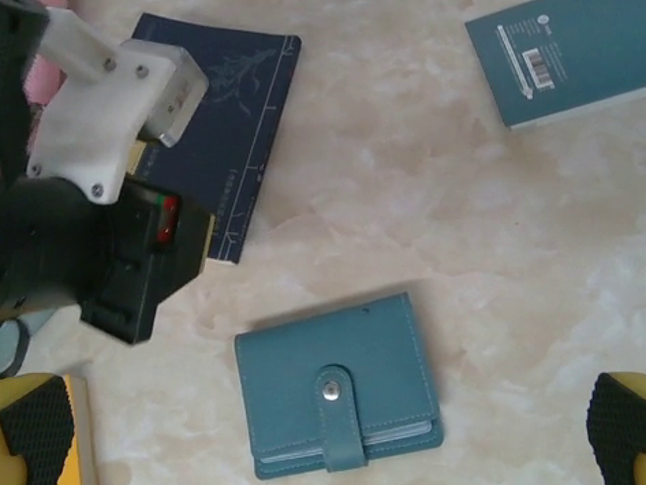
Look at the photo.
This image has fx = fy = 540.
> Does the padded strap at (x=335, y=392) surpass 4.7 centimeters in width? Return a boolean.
false
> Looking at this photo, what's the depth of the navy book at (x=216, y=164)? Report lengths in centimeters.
37.6 centimeters
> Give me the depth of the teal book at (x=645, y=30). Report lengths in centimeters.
33.6 centimeters
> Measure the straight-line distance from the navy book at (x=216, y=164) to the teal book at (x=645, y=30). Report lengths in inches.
11.5 inches
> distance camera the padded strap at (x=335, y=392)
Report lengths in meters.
0.286 meters
